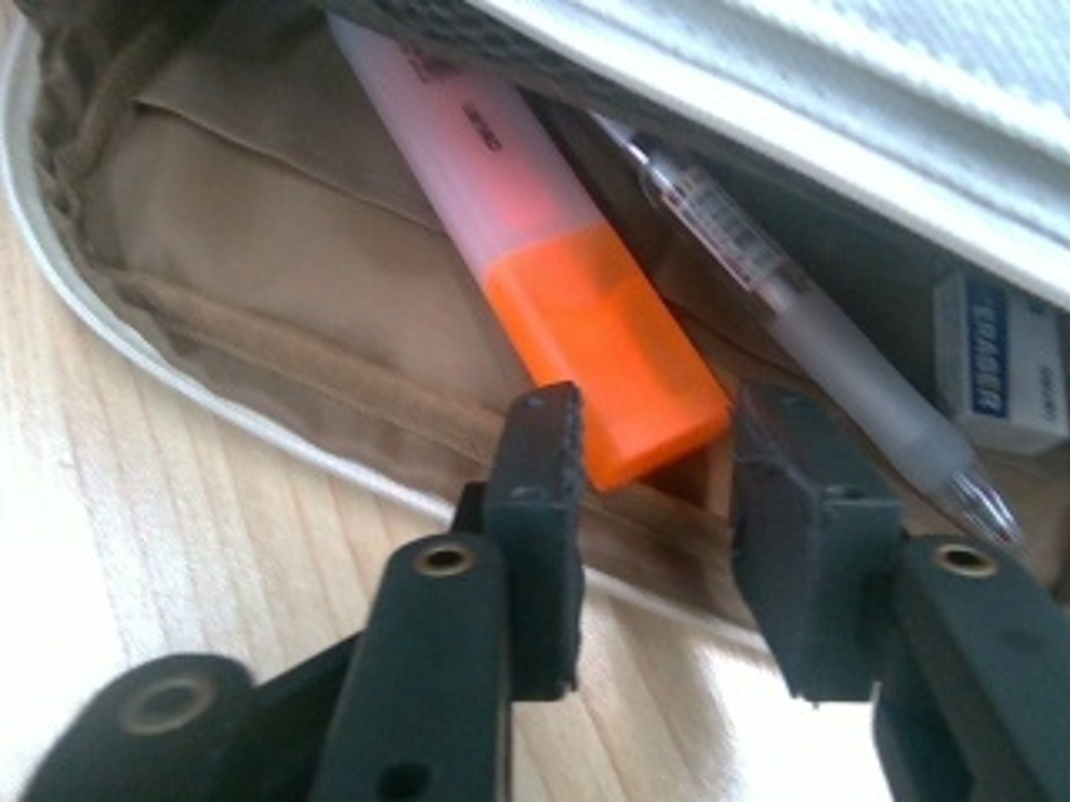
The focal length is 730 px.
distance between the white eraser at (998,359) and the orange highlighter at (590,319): 74 mm
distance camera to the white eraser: 126 mm
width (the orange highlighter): 22 mm
